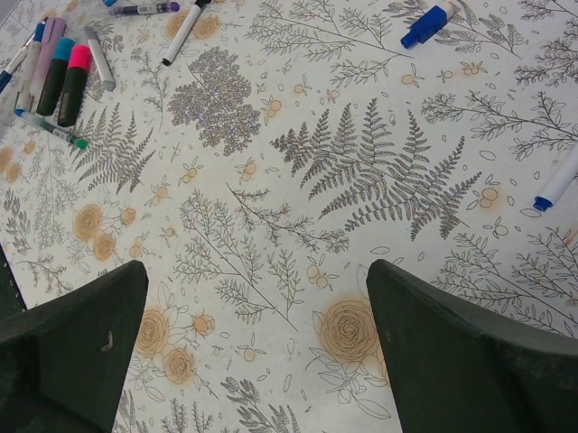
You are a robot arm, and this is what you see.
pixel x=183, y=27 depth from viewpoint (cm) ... 40.8
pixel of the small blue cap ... x=425, y=25
